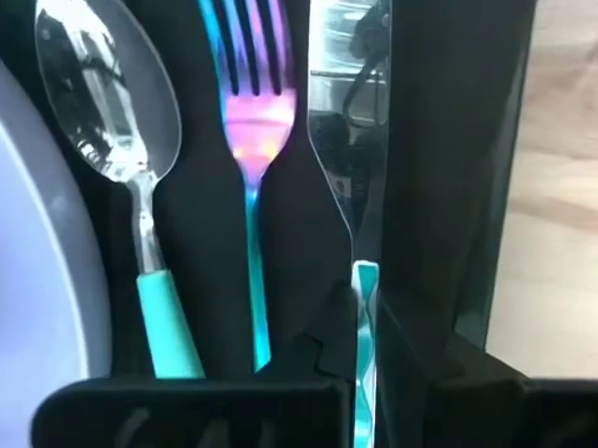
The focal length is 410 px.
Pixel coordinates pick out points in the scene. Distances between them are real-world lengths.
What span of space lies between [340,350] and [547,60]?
0.101 m

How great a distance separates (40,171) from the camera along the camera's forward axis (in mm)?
125

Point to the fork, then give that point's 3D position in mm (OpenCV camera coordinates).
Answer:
(251, 112), at (-14, -34, 125)

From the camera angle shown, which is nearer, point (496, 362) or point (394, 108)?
point (496, 362)

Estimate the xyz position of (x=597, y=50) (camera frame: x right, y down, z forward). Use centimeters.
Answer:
(8.1, -4.8, 10.5)

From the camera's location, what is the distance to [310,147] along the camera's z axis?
12.7 centimetres

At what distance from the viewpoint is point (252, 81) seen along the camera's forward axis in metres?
0.123

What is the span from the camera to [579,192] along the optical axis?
0.114 metres

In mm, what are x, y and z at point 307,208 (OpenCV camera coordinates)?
(3, -5, 132)

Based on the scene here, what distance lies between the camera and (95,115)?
13.3 centimetres

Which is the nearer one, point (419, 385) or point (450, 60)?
point (419, 385)

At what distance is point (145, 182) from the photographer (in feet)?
0.459

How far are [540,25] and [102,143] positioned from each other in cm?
13.6

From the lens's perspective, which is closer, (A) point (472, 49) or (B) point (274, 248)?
(A) point (472, 49)

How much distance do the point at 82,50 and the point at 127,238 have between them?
6.2 centimetres

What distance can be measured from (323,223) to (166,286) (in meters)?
0.059

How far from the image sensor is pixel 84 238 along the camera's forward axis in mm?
135

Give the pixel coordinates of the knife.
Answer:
(348, 137)

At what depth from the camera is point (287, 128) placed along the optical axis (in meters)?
0.124
